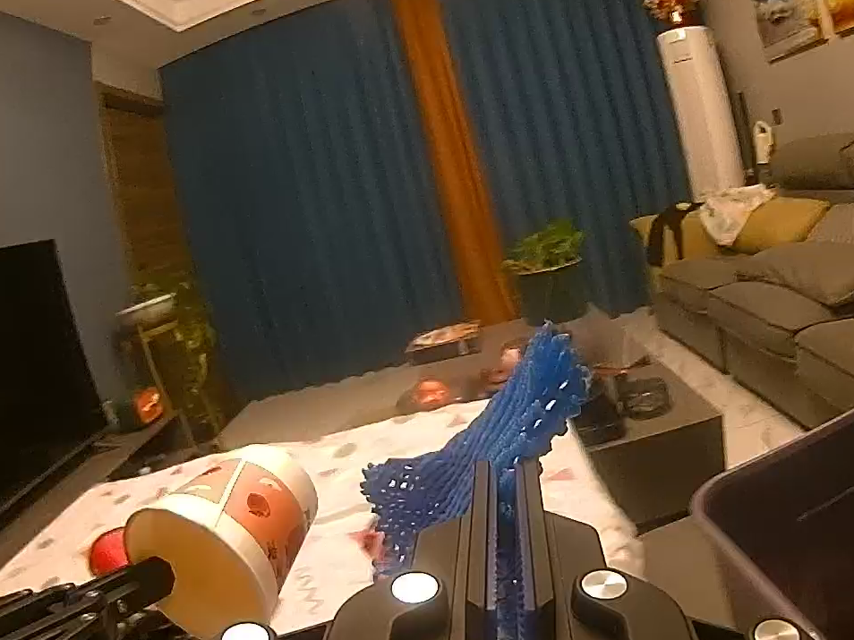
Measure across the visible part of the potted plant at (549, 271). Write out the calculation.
Physical size ≈ 18.2 cm
Opposite edges: (512, 274), (580, 269)
Size in pixels = √((580 - 512)² + (274 - 269)²) = 68 px
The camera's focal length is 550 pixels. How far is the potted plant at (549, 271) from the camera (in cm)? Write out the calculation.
Depth = focal length · physical size / size in pixels = 550 · 18.2 / 68 = 147.2 cm
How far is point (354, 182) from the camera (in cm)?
315.4
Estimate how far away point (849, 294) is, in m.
1.403
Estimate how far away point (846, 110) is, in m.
2.037
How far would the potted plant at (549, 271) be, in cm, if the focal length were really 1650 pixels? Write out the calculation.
Depth = focal length · physical size / size in pixels = 1650 · 18.2 / 68 = 441.6 cm
